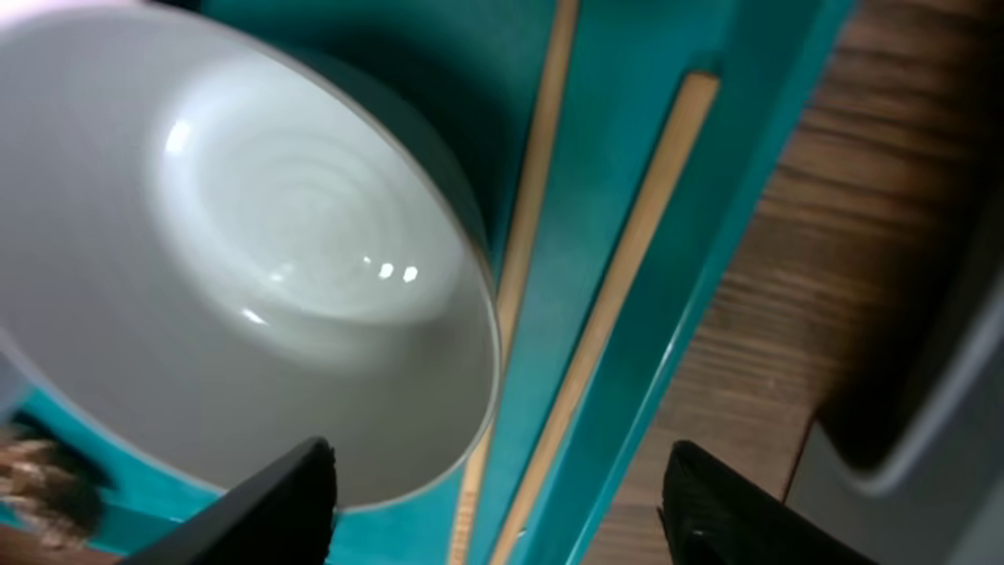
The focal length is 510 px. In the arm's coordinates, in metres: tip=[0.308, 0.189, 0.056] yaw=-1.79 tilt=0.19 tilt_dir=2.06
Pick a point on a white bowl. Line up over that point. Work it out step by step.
White bowl: at (245, 291)
Where the gripper would land: (528, 294)
Error right in the picture ≈ -0.088 m
Error up in the picture ≈ -0.006 m
Picture right, in the arm's axes = (cos(yaw), sin(yaw)) = (cos(-1.79), sin(-1.79)) = (-0.217, -0.976)
Picture up, in the arm's axes = (-sin(yaw), cos(yaw)) = (0.976, -0.217)
Move = error right · picture right + error up · picture up = -0.088 · (-0.217, -0.976) + (-0.006) · (0.976, -0.217) = (0.013, 0.087) m
Target = tip + move = (0.308, 0.189) + (0.013, 0.087) = (0.321, 0.276) m
Length of the move = √(0.013² + 0.087²) = 0.088 m
Already lined up (within 0.02 m)? 0.088 ≥ 0.02, so no
